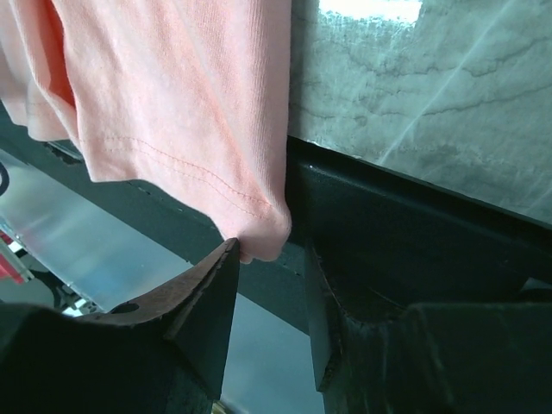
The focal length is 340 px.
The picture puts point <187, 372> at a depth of 76 mm.
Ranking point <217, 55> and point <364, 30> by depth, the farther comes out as point <217, 55>.
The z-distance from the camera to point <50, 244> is 533 mm.
